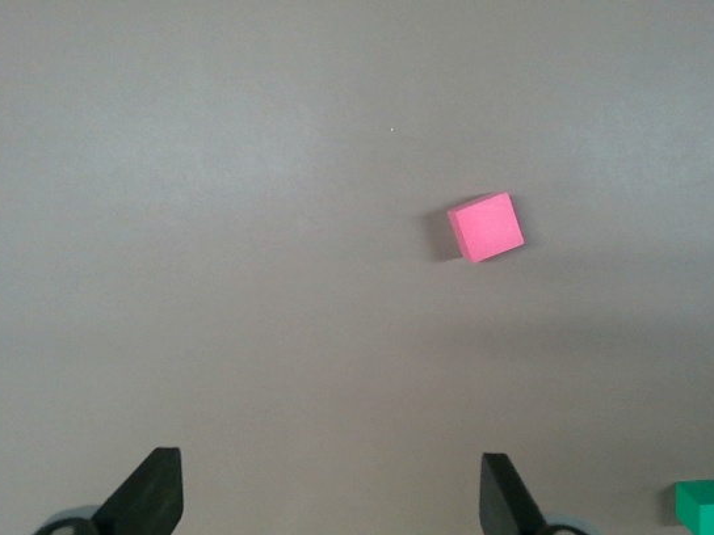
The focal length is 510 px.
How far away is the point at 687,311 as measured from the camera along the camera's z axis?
60.5 cm

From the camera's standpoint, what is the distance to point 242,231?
2.020ft

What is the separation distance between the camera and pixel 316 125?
596 millimetres

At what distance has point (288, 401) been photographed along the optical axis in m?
0.642

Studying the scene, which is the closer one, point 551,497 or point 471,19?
point 471,19

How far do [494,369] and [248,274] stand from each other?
0.324 meters

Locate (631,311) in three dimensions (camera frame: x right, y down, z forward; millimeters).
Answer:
(334, 54, 608)

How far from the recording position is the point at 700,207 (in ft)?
1.932

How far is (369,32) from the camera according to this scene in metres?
0.580

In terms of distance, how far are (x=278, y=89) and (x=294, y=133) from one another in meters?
0.051

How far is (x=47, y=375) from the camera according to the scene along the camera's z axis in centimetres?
65.1

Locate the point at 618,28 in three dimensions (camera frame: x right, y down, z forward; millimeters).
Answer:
(291, -265, 567)

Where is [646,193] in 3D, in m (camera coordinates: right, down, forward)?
(0.338, -0.086, 0.589)

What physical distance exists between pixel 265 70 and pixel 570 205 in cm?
38.5

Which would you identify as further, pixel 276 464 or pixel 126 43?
pixel 276 464

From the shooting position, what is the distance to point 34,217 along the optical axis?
2.047 feet

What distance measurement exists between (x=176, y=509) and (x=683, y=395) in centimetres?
66.6

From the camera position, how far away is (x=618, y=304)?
60.8 cm

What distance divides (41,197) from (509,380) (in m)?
0.616

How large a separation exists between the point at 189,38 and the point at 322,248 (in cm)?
28.2
